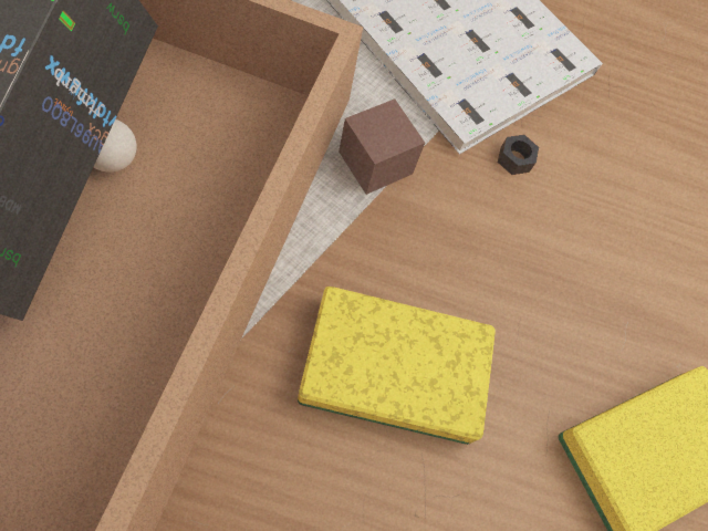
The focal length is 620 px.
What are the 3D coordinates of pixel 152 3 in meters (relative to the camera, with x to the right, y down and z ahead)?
(-0.143, -0.185, 0.442)

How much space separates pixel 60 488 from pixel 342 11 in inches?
15.70

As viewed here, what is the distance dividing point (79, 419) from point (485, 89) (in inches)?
14.37

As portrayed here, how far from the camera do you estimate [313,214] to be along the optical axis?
0.436 m

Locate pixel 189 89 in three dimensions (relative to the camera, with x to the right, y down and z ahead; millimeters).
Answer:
(-121, -130, 461)

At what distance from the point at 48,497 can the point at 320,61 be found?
31.9 centimetres

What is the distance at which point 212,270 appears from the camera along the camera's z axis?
40.6cm

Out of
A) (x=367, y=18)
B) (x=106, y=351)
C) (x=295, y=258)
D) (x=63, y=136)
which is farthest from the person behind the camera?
(x=367, y=18)

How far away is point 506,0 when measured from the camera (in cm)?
52.3

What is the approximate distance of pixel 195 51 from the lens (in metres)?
0.471

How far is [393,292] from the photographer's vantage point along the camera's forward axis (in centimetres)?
42.2

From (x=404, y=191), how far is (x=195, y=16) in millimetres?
192

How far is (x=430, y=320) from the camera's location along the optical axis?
391mm

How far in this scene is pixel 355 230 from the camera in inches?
17.19

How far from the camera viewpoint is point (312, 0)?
515 mm

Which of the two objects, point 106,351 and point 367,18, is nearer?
point 106,351

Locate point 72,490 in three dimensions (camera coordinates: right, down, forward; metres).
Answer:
(-0.155, 0.124, 0.344)

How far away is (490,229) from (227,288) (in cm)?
21.0

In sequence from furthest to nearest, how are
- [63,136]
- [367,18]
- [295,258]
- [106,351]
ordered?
[367,18] → [295,258] → [106,351] → [63,136]

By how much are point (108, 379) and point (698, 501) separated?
0.356 metres

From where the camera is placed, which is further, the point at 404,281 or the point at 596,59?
the point at 596,59

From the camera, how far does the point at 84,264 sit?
397 millimetres

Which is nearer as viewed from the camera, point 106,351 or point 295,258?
point 106,351
